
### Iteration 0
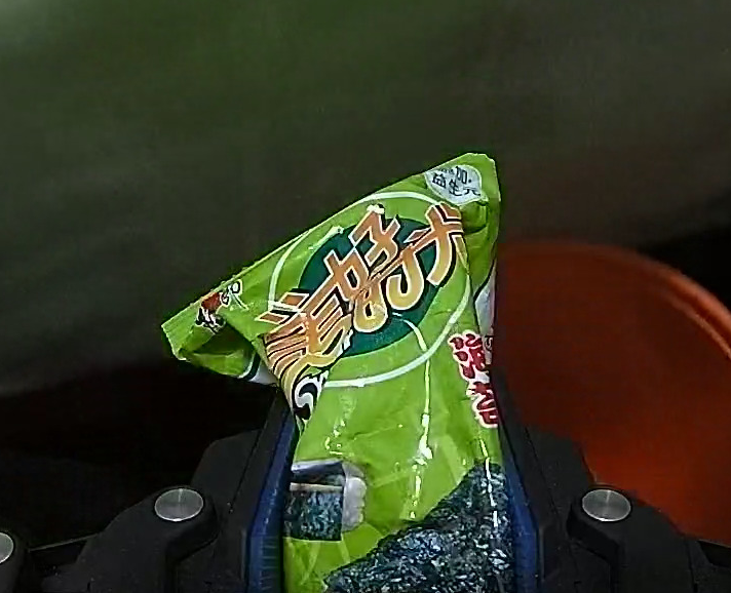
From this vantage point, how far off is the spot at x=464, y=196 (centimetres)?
11.5
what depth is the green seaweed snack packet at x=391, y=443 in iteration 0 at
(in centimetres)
9.2

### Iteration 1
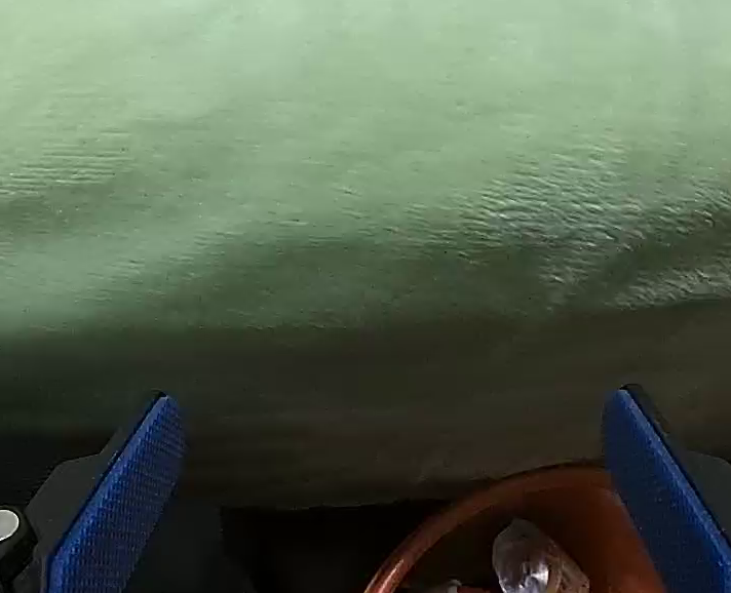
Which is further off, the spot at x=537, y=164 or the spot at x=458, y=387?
spot at x=458, y=387
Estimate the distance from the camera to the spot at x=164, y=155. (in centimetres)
13.5
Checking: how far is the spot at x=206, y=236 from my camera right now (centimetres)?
13.9
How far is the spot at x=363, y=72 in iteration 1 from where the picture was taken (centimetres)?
14.4
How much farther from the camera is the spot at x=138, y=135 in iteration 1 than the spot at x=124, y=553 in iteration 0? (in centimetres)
6.2
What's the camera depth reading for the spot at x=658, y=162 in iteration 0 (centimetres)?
22.1
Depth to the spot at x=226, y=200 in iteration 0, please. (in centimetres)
18.0
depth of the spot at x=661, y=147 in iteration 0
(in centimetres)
21.3
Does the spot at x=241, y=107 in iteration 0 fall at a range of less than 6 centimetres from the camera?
No.
